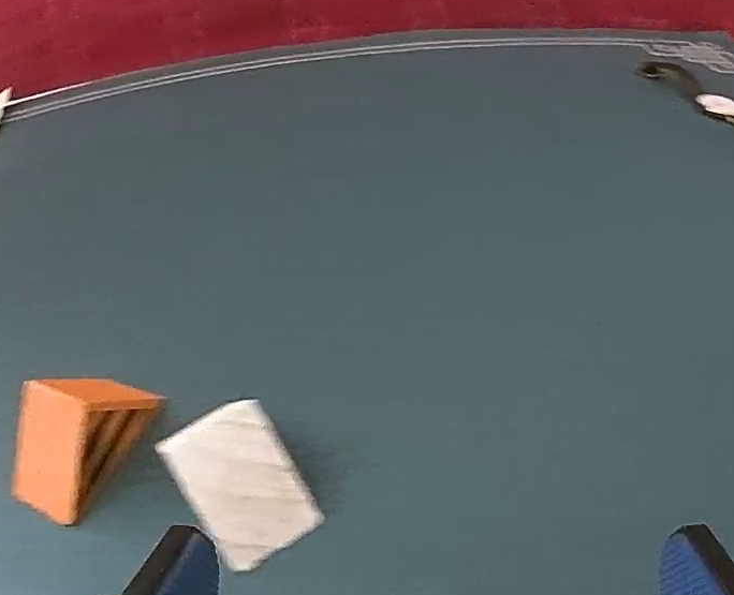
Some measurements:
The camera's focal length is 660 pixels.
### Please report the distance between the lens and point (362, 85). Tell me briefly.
The distance between the lens and point (362, 85) is 42.2 cm.

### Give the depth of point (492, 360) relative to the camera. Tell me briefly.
Seen from the camera, point (492, 360) lies at a depth of 22.8 cm.

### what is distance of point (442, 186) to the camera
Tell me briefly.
The estimated depth of point (442, 186) from the camera is 32.1 cm.

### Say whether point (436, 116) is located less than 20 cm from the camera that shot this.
no

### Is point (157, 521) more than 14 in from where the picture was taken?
no

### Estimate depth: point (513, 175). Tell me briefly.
Looking through the camera, point (513, 175) is about 32.5 cm away.

